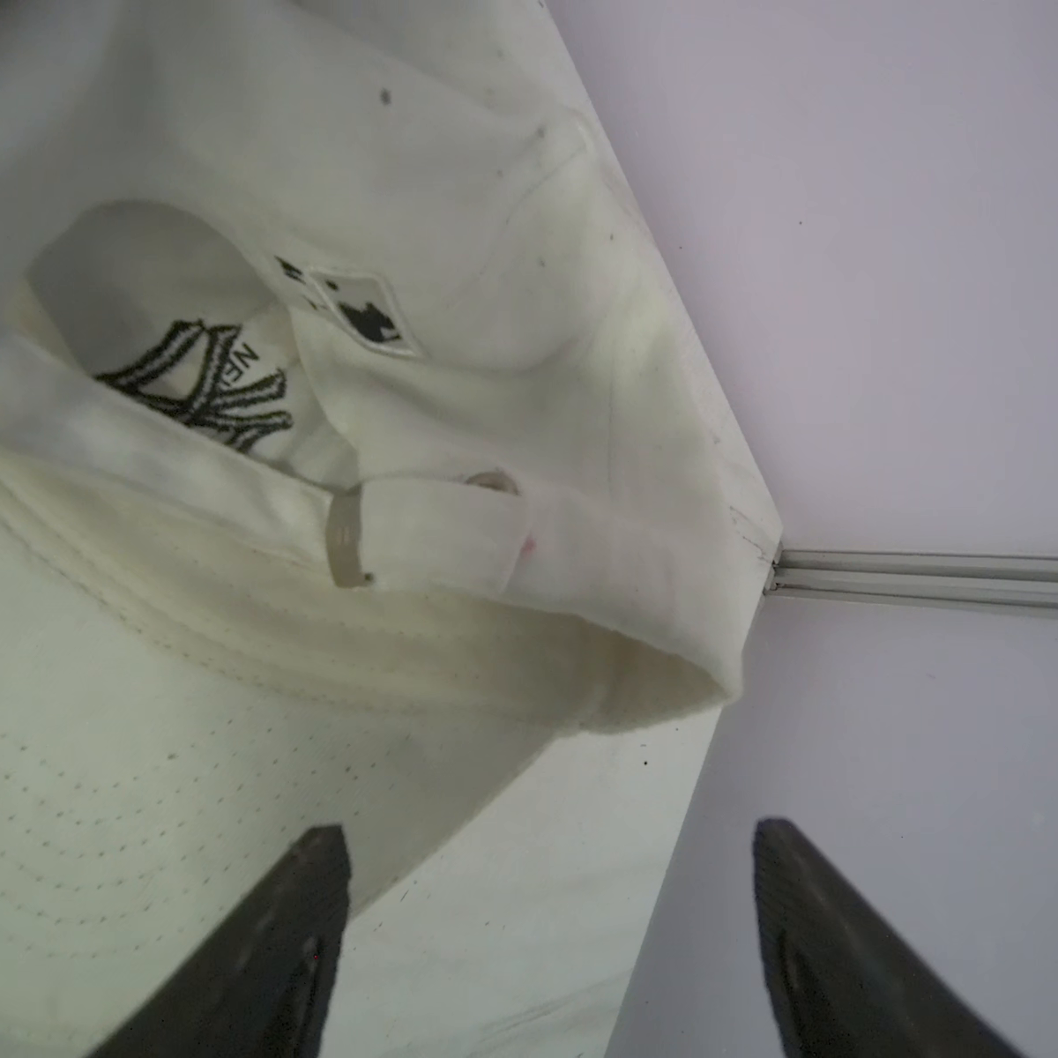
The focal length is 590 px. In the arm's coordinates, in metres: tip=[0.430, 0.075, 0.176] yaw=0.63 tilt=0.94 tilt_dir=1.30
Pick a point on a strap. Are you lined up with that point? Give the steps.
Strap: pixel (120, 439)
Spot straight below the gripper: (209, 694)
Error right in the image ≈ -0.048 m
Error up in the image ≈ 0.063 m
Image right, in the arm's axes = (cos(yaw), sin(yaw)) = (cos(0.63), sin(0.63)) = (0.808, 0.589)
Image up, in the arm's axes = (-sin(yaw), cos(yaw)) = (-0.589, 0.808)
Move = error right × image right + error up × image up = -0.048 × (0.808, 0.589) + 0.063 × (-0.589, 0.808) = (-0.076, 0.023) m
New position = tip + move = (0.430, 0.075) + (-0.076, 0.023) = (0.354, 0.098) m
Length of the move = √((-0.076)² + 0.023²) = 0.079 m
Lined up (within 0.02 m)? 0.079 ≥ 0.02, so no
